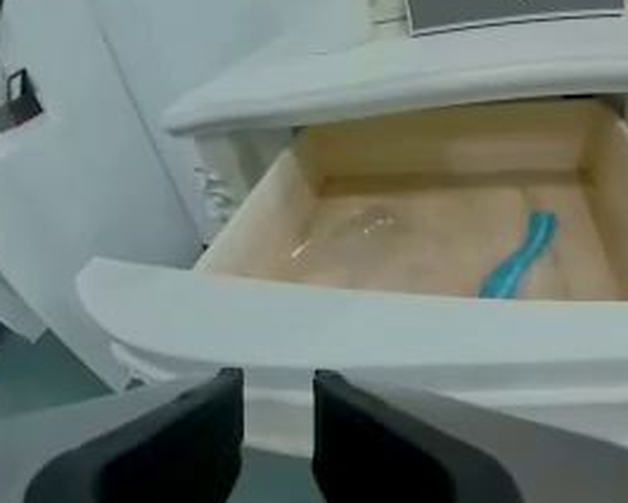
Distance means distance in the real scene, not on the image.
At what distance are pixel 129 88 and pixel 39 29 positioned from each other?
0.312 metres

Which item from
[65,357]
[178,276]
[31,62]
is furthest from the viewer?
[65,357]

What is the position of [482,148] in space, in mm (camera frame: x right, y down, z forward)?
(178, -103, 349)

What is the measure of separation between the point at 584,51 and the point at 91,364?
117.5 centimetres

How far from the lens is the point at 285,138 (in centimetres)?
36.8

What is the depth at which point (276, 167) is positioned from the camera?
13.00 inches

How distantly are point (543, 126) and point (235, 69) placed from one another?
15.85 inches

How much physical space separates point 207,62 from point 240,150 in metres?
0.541

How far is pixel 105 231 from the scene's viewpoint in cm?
92.2

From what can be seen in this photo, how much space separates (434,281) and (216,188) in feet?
0.956

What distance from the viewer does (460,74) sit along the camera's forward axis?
0.809 ft

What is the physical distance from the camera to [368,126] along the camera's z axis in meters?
0.375

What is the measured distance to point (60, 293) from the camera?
2.601 ft

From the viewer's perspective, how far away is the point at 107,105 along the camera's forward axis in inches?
33.77

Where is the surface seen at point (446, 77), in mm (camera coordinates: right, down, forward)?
(106, -132, 251)

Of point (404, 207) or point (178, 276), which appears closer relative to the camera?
point (178, 276)

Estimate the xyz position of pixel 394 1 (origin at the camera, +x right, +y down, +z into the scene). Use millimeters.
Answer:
(126, -359, 442)

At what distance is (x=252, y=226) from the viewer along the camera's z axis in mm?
295

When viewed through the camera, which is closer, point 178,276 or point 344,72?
point 178,276

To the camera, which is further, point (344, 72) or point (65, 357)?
point (65, 357)

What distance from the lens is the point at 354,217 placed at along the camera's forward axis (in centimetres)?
37.3

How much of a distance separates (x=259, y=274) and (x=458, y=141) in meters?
0.244

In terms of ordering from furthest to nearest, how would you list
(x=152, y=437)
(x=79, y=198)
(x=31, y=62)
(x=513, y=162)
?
(x=79, y=198) > (x=31, y=62) > (x=513, y=162) > (x=152, y=437)
